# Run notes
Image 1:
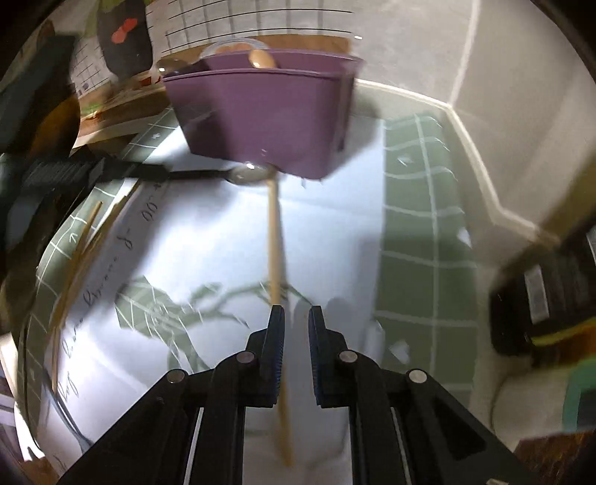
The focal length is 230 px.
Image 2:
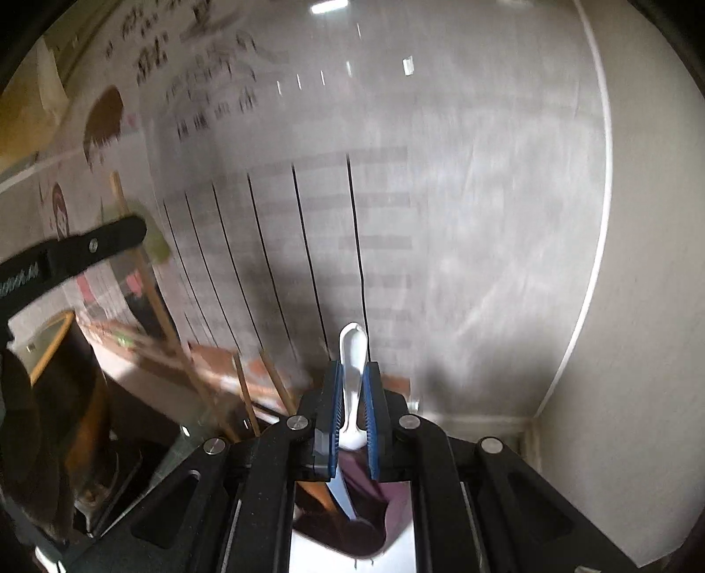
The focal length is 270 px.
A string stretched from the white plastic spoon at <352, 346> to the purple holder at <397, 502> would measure 13.0 cm.
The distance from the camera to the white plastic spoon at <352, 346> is 13.6 cm.
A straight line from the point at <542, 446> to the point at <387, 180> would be 28.5 cm long.
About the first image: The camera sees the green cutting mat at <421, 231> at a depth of 17.5 cm.
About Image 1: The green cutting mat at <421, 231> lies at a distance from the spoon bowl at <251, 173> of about 16.8 cm.
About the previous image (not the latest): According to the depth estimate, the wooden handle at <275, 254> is 17.0 cm from the camera.
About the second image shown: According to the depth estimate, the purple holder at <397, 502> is 15.5 cm from the camera.
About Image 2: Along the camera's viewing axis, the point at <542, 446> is 19.5 cm out.
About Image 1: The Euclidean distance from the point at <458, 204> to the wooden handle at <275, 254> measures 16.6 cm.
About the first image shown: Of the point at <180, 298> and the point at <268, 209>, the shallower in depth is the point at <180, 298>.
